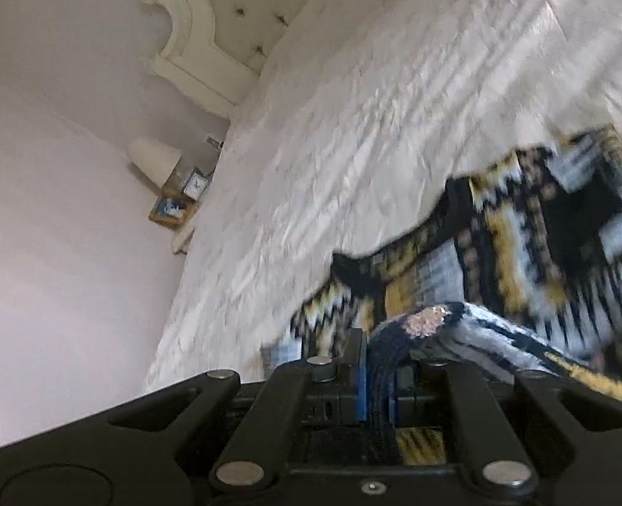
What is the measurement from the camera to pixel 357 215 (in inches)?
22.24

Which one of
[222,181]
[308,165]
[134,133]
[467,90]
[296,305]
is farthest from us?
[134,133]

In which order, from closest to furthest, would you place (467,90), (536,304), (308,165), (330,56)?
(536,304) → (467,90) → (308,165) → (330,56)

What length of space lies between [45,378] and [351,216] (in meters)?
1.221

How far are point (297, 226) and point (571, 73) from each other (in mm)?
468

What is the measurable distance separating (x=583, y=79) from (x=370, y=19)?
78.4 centimetres

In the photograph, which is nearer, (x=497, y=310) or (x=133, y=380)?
(x=497, y=310)

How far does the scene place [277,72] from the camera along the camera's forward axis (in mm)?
1342

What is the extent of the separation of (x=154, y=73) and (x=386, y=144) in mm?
1466

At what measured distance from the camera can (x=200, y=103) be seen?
173.9 centimetres

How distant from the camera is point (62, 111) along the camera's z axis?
1.773m

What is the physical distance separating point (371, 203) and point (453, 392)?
1.574 feet

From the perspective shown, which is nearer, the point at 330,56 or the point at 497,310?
the point at 497,310

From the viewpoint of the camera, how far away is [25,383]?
1176 millimetres

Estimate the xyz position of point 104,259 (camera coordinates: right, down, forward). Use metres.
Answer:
(-0.815, 0.031, 1.635)

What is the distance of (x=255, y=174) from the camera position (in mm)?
1078

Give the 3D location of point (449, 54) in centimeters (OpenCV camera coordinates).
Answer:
(18.8, -28.0, 56.6)

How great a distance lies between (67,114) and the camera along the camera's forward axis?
1.781 meters

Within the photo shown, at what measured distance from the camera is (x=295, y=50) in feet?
4.253

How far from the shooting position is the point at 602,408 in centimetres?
6.7

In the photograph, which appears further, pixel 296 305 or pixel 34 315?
pixel 34 315

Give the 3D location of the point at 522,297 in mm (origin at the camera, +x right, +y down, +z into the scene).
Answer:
(142, 31, 279)

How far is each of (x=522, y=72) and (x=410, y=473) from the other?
0.457m
